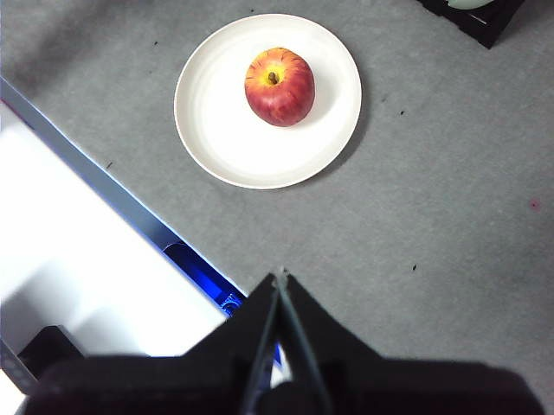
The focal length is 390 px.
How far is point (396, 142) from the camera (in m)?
0.415
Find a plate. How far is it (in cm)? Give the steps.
Position in the image: (247, 151)
Edge pixels: (174, 101), (360, 101)
Apparent span = 360 - 174 = 186 px
Actual span: about 20.3 cm
Distance = focal length * actual span / apparent span = 390 * 20.3 / 186 = 42.6 cm
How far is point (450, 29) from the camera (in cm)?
43.5
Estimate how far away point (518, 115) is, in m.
0.406
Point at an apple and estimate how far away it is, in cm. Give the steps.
Position in the image: (280, 86)
Edge pixels: (248, 68), (311, 106)
Apparent span = sqrt((311 - 248)^2 + (106 - 68)^2) = 74 px
Actual span: about 7.2 cm
Distance = focal length * actual span / apparent span = 390 * 7.2 / 74 = 37.9 cm
